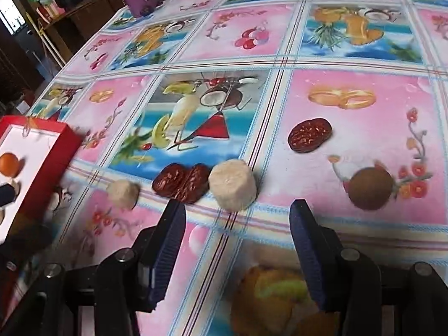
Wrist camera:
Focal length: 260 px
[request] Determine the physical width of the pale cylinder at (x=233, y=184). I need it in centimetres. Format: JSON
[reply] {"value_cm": 2.5}
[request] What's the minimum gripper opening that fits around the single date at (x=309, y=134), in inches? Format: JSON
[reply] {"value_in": 0.8}
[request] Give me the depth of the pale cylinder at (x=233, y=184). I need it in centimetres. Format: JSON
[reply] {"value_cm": 13.5}
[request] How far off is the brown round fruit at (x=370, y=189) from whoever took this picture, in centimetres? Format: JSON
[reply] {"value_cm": 11.8}
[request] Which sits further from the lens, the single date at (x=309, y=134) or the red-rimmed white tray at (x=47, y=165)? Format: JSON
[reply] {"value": "red-rimmed white tray"}
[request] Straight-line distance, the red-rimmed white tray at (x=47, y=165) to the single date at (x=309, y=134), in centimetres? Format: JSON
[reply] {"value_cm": 24.1}
